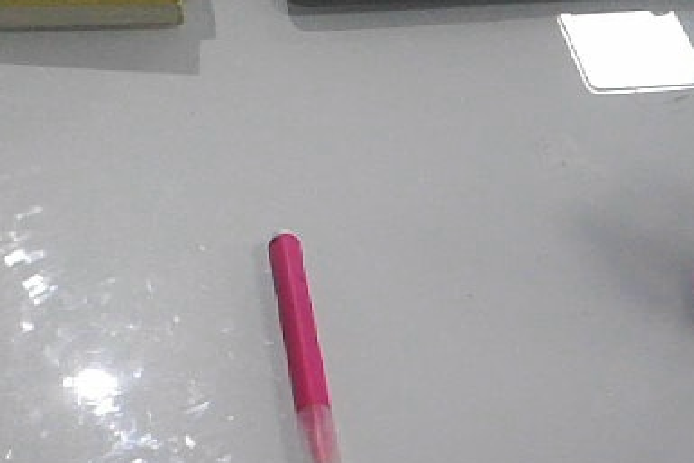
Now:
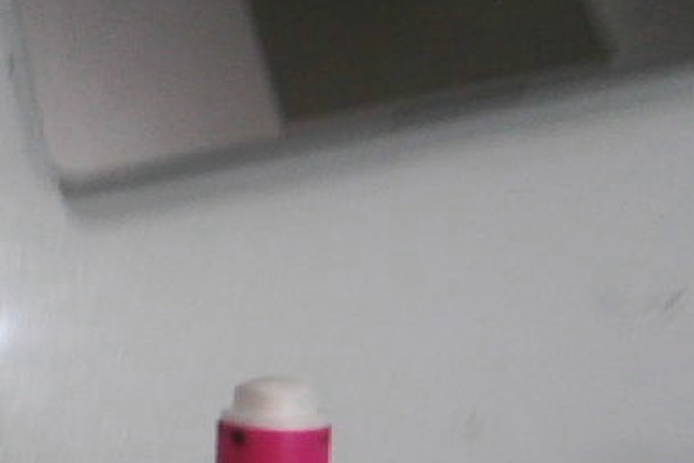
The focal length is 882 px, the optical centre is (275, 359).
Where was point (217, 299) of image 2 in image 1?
[382, 74]
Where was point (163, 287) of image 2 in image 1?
[350, 64]
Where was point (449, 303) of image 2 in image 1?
[531, 91]
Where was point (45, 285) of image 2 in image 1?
[279, 56]
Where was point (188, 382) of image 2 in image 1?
[362, 111]
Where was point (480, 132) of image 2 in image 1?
[557, 8]
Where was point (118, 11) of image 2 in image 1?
out of view
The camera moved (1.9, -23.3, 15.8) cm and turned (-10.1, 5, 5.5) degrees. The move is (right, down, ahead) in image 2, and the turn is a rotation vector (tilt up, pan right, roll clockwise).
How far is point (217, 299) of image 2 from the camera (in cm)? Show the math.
Same point in image 1: (382, 74)
Lens distortion: small
Corrected for the turn = (382, 74) rotated by (10.1, -5, -5.5) degrees = (272, -114)
Disparity in y = -114 - 299 = -413 px
Pixels from centre = -114 - 359 = -473 px
Depth = (focal length · move down - pixels from centre · move ahead) / disparity = (882 · (-23.3) - (-473) · 15.8) / (-413) = (-20550.6 - (-7473.4)) / (-413) = -13077.2 / (-413) = 31.7 cm
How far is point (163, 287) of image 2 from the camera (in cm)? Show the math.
Same point in image 1: (350, 64)
Lens distortion: small
Corrected for the turn = (350, 64) rotated by (10.1, -5, -5.5) degrees = (237, -123)
Disparity in y = -123 - 287 = -410 px
Pixels from centre = -123 - 359 = -482 px
Depth = (focal length · move down - pixels from centre · move ahead) / disparity = (882 · (-23.3) - (-482) · 15.8) / (-410) = (-20550.6 - (-7615.6)) / (-410) = -12935 / (-410) = 31.5 cm
